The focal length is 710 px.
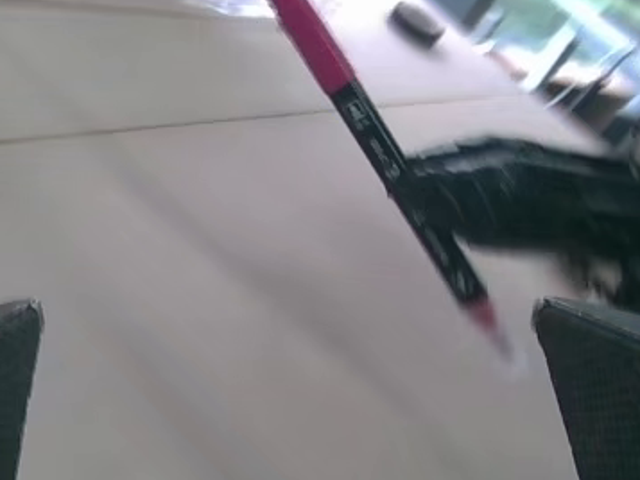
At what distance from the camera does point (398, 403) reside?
0.880ft

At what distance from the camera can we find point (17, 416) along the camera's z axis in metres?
0.084

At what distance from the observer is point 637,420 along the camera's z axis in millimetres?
80

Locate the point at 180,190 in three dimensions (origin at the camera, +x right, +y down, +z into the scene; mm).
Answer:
(-59, -21, 300)

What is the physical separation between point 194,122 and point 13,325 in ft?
0.890

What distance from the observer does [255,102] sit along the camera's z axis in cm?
39.1

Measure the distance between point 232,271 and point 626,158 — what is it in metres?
0.144

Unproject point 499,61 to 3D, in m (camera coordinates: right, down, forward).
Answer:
(0.164, -0.165, 0.695)

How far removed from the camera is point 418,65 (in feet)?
1.890

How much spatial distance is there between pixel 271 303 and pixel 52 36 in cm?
17.7

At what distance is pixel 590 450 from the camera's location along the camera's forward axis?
9.0 cm

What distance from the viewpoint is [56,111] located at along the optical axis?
11.66 inches

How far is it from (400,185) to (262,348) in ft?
0.247

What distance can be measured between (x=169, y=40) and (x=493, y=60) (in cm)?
38.3

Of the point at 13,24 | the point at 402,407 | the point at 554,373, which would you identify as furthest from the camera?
the point at 13,24

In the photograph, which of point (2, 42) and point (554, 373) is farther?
point (2, 42)

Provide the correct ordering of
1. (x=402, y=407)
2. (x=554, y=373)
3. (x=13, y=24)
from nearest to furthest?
(x=554, y=373), (x=402, y=407), (x=13, y=24)

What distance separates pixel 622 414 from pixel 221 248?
0.216 meters

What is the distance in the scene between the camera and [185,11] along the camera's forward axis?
1.411ft

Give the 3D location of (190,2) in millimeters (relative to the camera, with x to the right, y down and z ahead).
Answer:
(-79, -146, 437)

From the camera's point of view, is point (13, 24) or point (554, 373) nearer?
point (554, 373)

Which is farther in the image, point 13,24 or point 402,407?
point 13,24

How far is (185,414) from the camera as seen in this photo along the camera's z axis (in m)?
0.215
